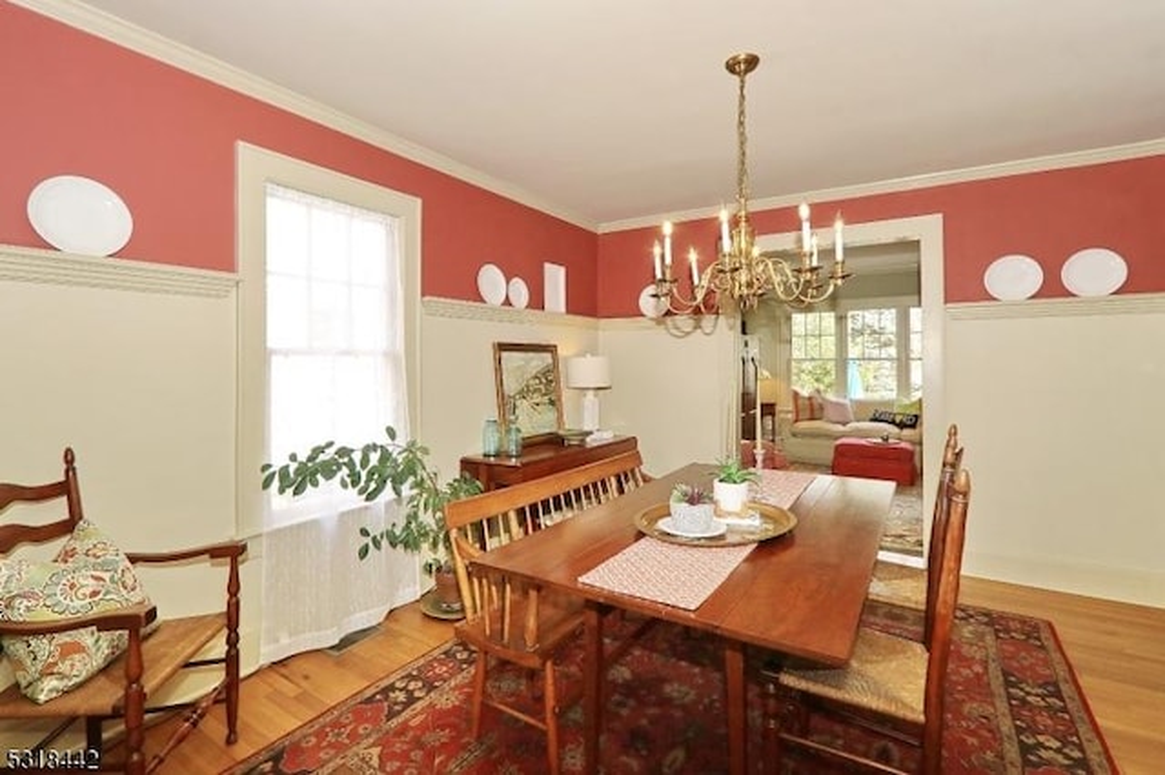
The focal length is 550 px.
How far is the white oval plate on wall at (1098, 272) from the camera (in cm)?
315.8
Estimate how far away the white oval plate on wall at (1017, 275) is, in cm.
334.4
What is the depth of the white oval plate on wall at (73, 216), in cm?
190.1
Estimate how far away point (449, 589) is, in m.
2.965
